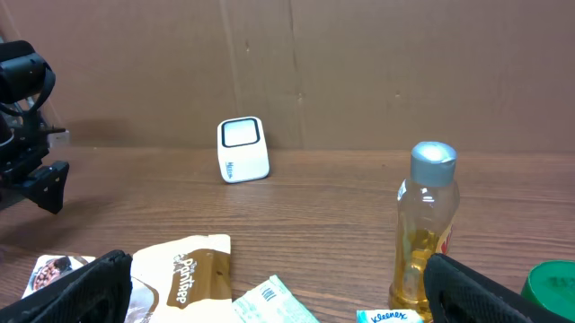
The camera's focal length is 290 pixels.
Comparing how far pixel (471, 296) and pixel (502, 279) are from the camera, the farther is pixel (502, 279).
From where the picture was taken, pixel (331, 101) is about 23.3 inches away.
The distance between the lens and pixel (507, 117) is 20.0 inches.
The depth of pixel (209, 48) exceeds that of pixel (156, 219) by 6.2 inches.
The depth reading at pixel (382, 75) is 21.3 inches.
